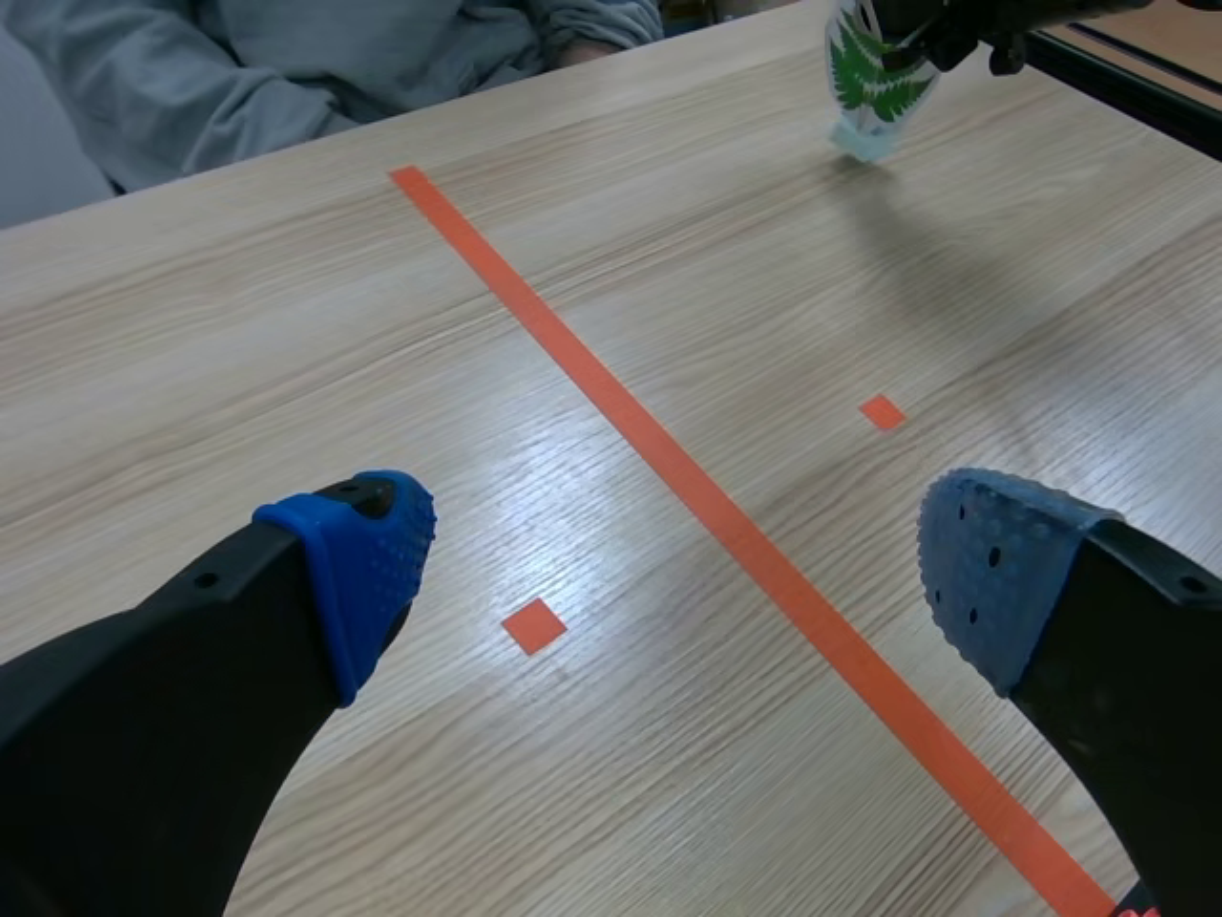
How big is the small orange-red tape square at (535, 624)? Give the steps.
True size ≈ 2.0 cm
Opposite edges: (513, 641), (553, 611)
Size in pixels = √((553 − 513)² + (641 − 611)²) = 50 px
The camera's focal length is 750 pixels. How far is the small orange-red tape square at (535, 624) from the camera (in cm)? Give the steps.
Distance = focal length × true size / size in pixels = 750 × 2.0 / 50 = 30.0 cm
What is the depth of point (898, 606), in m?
0.326
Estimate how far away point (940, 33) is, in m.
0.399
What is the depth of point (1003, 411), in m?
0.393
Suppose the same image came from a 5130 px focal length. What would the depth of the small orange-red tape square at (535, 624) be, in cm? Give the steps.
Distance = focal length × true size / size in pixels = 5130 × 2.0 / 50 = 205.2 cm
